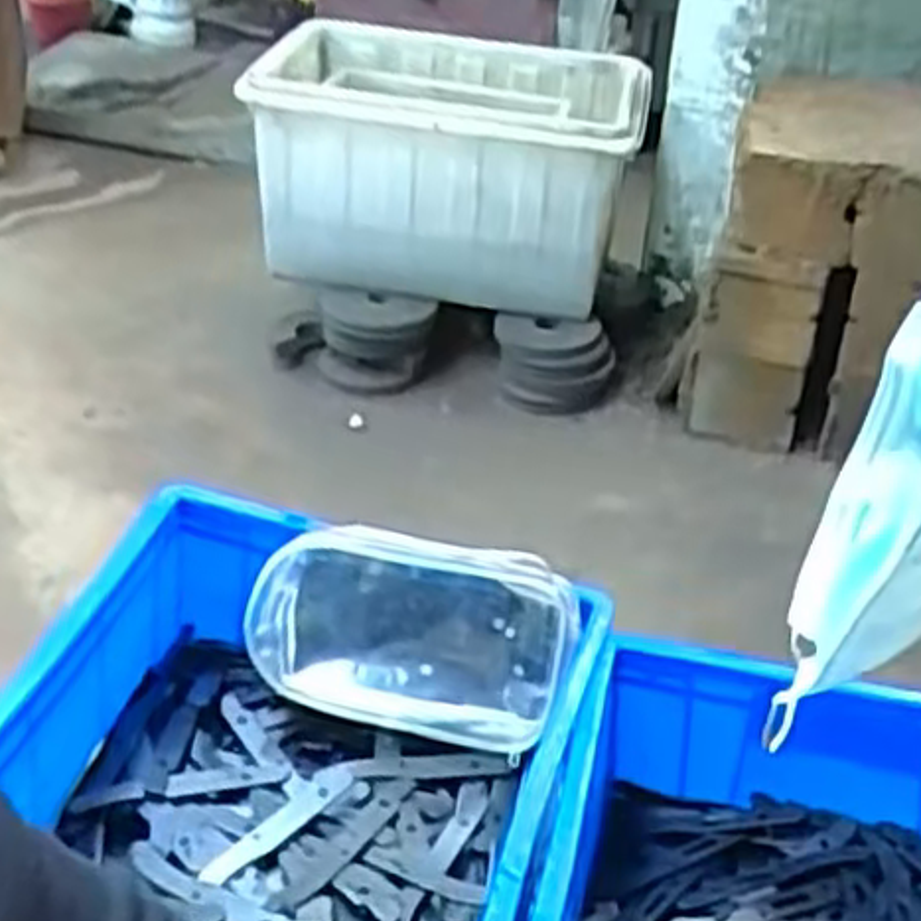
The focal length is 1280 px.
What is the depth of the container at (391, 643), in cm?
80.1
